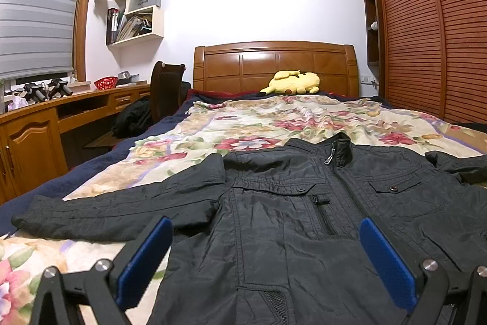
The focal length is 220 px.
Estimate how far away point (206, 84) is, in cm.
182.7
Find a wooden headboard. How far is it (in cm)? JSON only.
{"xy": [277, 65], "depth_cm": 181.0}
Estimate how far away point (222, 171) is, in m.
0.396
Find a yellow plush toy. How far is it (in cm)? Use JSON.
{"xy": [295, 83], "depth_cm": 165.4}
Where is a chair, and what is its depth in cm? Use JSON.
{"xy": [166, 90], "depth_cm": 130.1}
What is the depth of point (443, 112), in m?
0.912
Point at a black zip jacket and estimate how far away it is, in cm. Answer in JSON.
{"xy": [306, 231], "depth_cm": 27.1}
